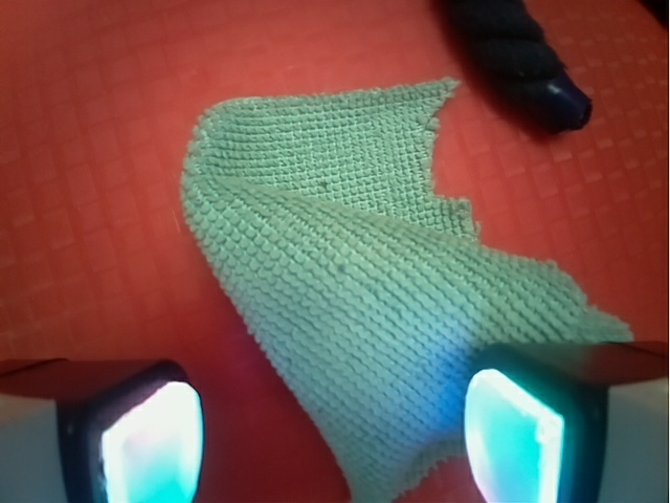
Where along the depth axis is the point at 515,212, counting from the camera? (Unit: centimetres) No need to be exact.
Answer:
Around 11 cm.
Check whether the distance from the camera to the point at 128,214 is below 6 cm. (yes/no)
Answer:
No.
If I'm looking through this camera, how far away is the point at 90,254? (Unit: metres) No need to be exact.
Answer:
Around 0.09 m.
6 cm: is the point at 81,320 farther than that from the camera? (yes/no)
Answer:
Yes.
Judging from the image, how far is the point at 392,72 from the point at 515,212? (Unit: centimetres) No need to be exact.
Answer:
Around 6 cm.
